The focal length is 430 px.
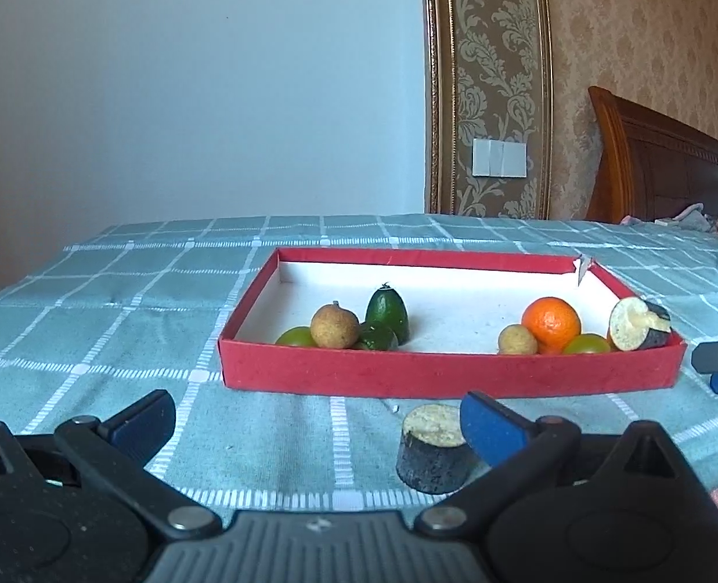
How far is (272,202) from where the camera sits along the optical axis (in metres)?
0.895

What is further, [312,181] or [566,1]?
[566,1]

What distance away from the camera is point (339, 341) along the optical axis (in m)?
0.230

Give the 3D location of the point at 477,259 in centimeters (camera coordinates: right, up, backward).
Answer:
(11.5, 3.1, -40.8)

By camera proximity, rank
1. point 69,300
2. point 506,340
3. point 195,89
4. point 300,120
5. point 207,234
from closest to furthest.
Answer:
point 506,340 → point 69,300 → point 207,234 → point 195,89 → point 300,120

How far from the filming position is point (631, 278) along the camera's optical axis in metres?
0.468

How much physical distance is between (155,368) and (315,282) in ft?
0.593

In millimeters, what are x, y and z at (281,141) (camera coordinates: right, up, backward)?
(-158, 314, -857)

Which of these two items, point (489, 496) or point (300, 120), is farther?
point (300, 120)

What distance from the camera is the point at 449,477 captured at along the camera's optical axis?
17.4cm

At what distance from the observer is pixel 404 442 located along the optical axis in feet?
0.598

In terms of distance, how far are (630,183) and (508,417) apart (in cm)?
132.0

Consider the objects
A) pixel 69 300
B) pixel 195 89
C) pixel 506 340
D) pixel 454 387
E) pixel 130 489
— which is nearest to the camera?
pixel 130 489

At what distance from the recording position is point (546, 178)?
3.490ft

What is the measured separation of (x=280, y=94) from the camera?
2.697 feet

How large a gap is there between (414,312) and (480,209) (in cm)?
73.8

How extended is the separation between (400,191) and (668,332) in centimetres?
78.9

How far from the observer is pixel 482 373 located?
233 millimetres

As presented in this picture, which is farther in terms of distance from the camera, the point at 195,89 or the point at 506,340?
the point at 195,89

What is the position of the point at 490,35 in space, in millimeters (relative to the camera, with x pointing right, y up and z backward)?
(330, 613, -878)

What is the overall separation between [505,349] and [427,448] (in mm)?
123

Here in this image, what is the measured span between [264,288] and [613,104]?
1295 mm

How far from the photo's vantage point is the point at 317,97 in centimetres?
84.6
